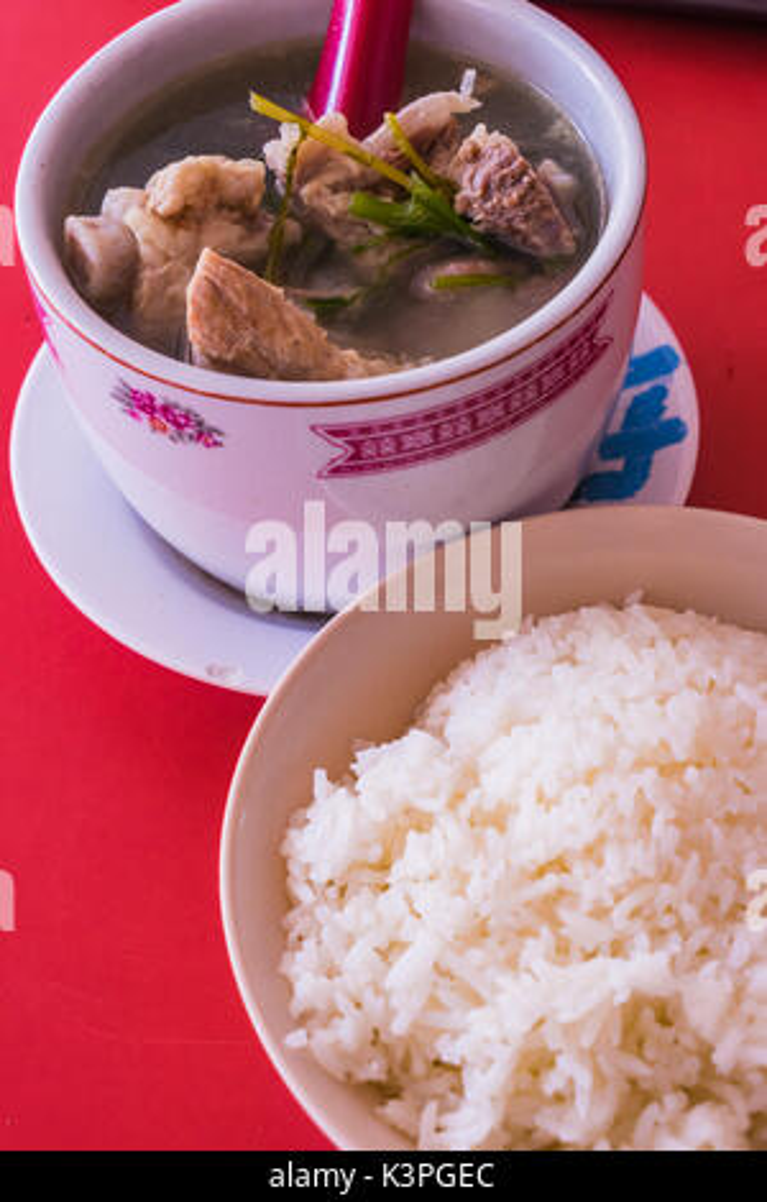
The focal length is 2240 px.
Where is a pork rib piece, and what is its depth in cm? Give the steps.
Pixel: (170, 239)
Edge pixels: (85, 295), (264, 175)
Size in the image = √((264 − 85)² + (295 − 175)²) = 216 px
Real size ≈ 4.2 cm
Depth = focal length × real size ÷ size in the image = 2240 × 4.2 ÷ 216 = 43.6 cm
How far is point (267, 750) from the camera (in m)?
0.428
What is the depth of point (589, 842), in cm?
41.4
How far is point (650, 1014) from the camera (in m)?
0.401
